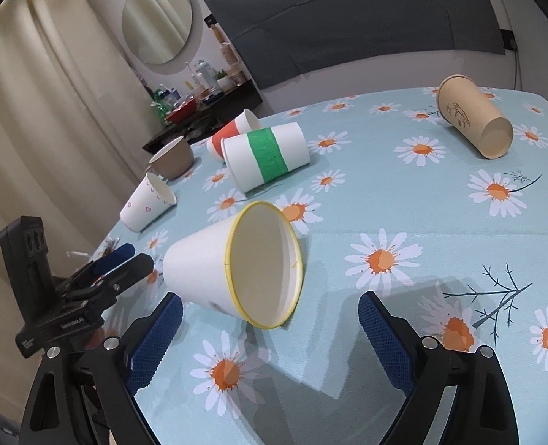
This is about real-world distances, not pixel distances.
- Between the point at x=197, y=267 and the point at x=237, y=197, what's the distance? A rough figure will do.
- About 178 millimetres.
- I'm wondering how far the point at x=208, y=97 is from the point at x=266, y=98. A rough figure will do.
- It's about 285 millimetres.
- Say the depth of the point at x=197, y=267. A rough figure will do.
- Depth: 129 millimetres.
- Relative to the camera, is the point at x=266, y=98 farther off than the point at x=348, y=304? (Y/N)
- Y
- Does the point at x=208, y=97 or the point at x=462, y=301 sit farther from the camera?
- It would be the point at x=208, y=97.
- depth from camera for the point at x=133, y=373
A rough figure will do.
- 55 millimetres or so.
- Give me the range from the camera to the point at x=237, y=197. A rough figure will do.
- The point at x=237, y=197 sits about 297 millimetres away.
